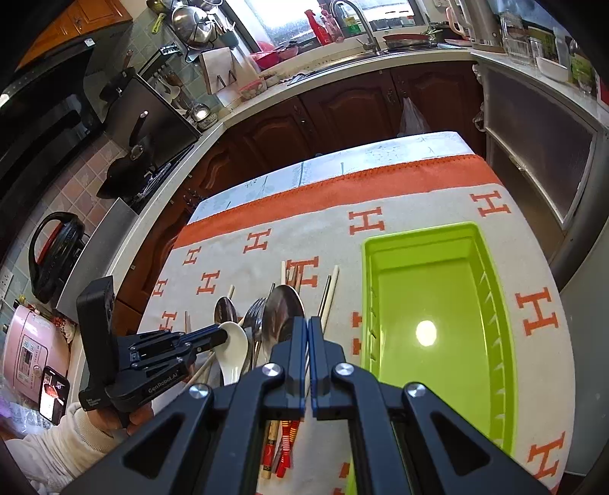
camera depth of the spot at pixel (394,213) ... 27.9 cm
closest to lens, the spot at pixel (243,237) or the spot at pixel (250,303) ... the spot at pixel (250,303)
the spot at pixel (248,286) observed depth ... 31.7 cm
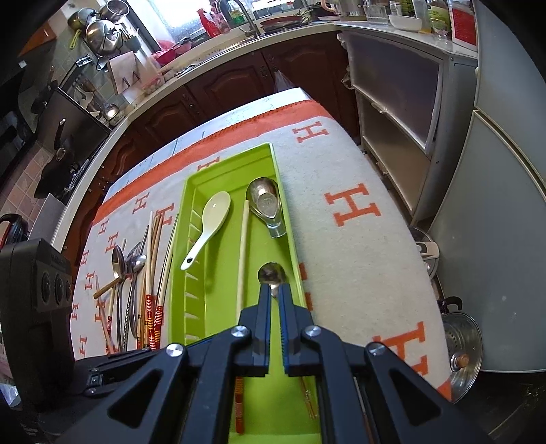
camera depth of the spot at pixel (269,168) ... 24.4 cm
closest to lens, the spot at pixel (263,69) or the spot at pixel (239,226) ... the spot at pixel (239,226)
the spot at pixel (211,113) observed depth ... 84.2 cm
